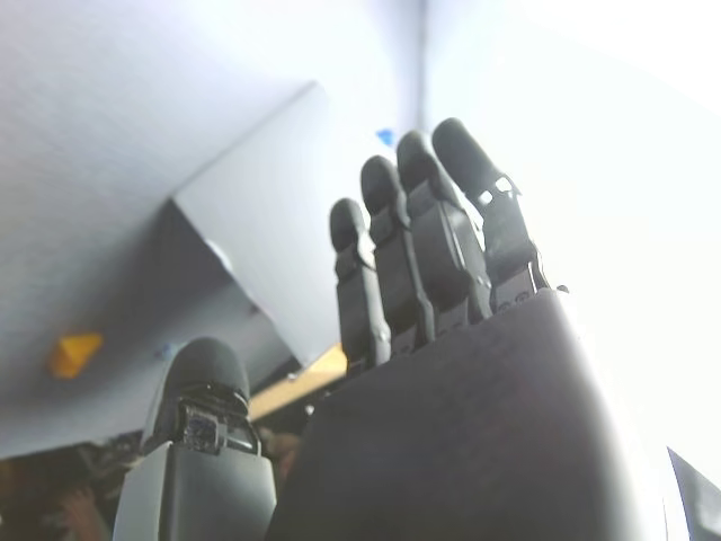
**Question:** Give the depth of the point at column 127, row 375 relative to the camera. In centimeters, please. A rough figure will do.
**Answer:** 43 cm

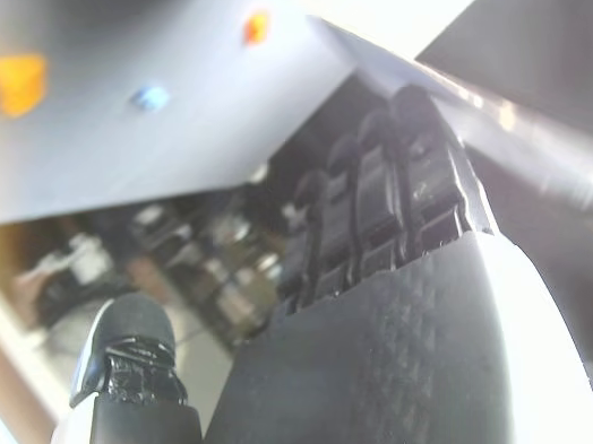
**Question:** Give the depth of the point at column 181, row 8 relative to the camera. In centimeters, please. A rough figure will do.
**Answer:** 32 cm

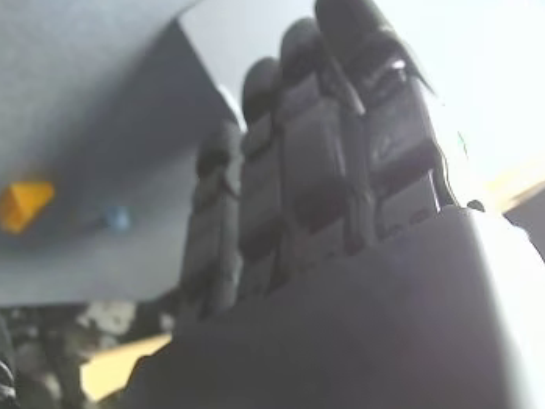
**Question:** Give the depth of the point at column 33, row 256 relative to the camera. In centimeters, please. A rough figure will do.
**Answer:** 47 cm

